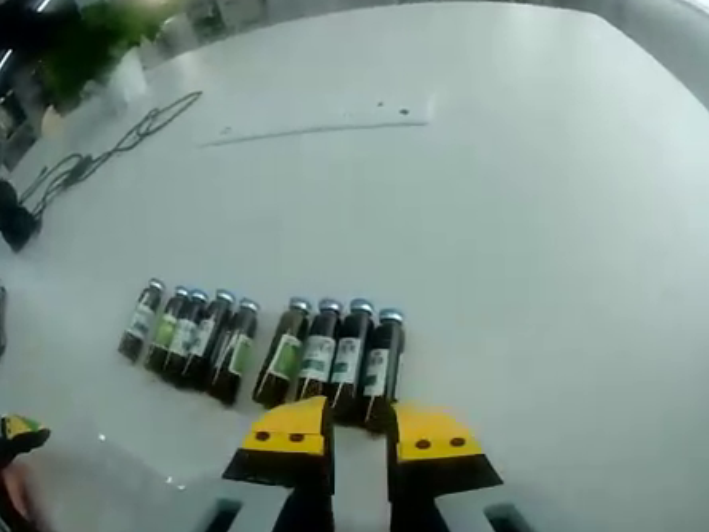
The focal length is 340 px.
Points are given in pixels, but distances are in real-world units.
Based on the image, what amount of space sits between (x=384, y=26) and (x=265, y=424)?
691 mm

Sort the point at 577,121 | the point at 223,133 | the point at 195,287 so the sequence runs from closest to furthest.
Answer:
the point at 195,287
the point at 577,121
the point at 223,133

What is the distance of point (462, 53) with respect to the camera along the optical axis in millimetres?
400

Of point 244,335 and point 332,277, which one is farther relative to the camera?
point 332,277

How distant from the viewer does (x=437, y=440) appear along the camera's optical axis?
0.084 meters

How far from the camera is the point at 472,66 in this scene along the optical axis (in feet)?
1.213

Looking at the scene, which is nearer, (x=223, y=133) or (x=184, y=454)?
(x=184, y=454)

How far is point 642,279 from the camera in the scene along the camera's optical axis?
167 mm

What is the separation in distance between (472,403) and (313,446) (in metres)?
0.110

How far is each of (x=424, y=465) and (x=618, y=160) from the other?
31.0 centimetres

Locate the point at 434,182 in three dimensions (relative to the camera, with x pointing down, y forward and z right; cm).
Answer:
(-6.6, 25.7, 6.3)

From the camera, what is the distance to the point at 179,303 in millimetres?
222

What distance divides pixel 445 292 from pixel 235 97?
44.6 cm

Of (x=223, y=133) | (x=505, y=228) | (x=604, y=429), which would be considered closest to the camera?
(x=604, y=429)

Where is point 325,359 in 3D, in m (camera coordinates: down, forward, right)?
(0.051, 0.177, -0.016)

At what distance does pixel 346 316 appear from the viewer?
0.202m

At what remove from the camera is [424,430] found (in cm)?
8.9

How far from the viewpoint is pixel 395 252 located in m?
0.226

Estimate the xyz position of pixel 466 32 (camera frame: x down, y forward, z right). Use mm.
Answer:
(-400, 455, 189)

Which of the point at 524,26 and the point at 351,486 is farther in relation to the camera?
the point at 524,26

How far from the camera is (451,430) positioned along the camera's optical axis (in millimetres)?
88

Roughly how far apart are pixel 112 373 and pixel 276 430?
222mm

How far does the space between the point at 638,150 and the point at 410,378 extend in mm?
307
